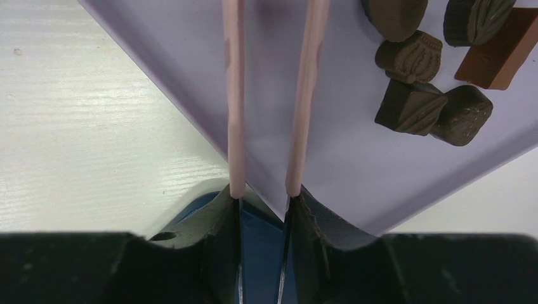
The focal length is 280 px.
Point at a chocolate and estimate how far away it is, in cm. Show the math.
Pixel: (410, 58)
Endpoints: (381, 45), (439, 66)
Apparent span = √((439 − 381)² + (66 − 45)²) = 62 px
Actual span ≈ 2.9 cm
Depth = focal length × actual span ÷ apparent span = 280 × 2.9 ÷ 62 = 13.1 cm
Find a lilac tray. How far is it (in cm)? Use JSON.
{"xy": [382, 172], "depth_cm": 17.3}
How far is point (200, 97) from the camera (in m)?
0.13
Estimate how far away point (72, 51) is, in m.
0.11
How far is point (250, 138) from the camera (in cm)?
14.4
